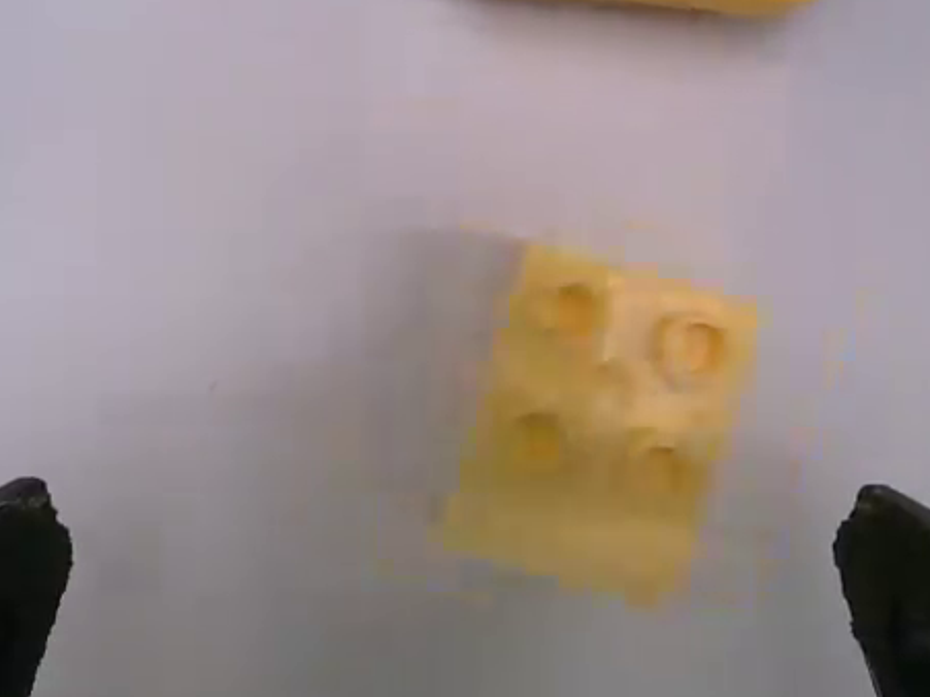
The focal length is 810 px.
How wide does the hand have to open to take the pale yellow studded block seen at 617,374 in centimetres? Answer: 3.1 cm
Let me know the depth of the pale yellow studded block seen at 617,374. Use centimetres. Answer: 10.4 cm
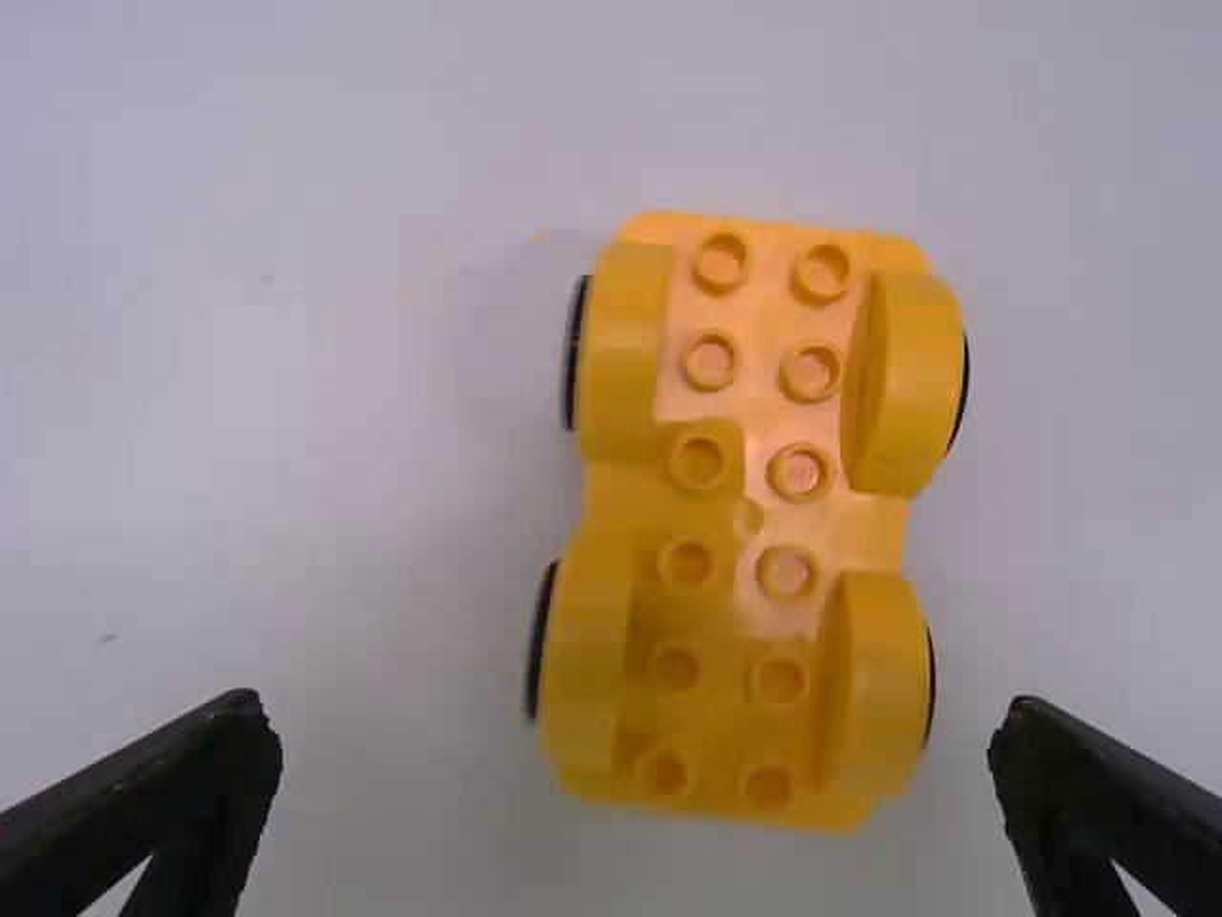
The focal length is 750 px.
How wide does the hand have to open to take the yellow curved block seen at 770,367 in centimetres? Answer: 5.0 cm
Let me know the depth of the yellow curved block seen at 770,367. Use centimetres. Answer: 11.5 cm
